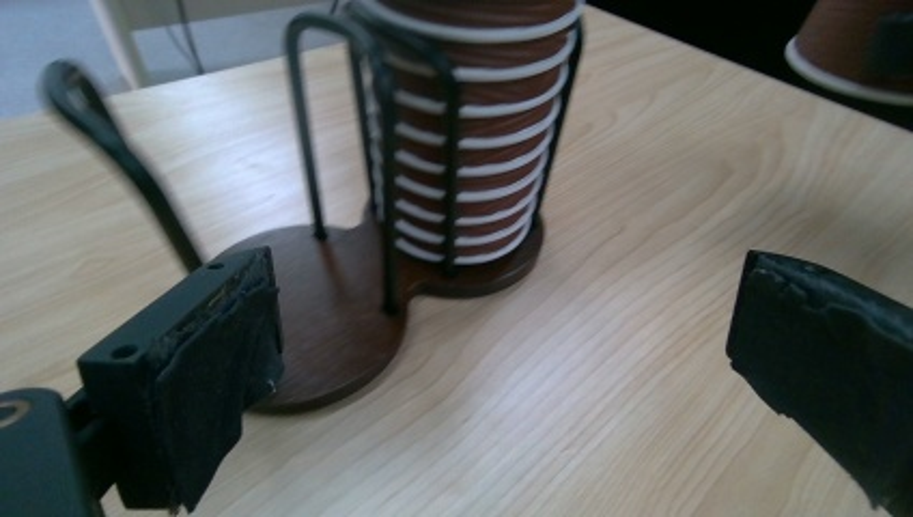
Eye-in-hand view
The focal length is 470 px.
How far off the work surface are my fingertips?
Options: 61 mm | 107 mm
107 mm
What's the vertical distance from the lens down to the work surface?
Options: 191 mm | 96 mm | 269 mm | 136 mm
191 mm
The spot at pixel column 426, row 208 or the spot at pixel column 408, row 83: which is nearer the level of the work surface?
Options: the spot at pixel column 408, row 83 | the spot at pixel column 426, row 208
the spot at pixel column 426, row 208
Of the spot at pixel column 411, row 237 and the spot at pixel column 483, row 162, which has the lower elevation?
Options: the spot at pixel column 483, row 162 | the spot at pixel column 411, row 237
the spot at pixel column 411, row 237
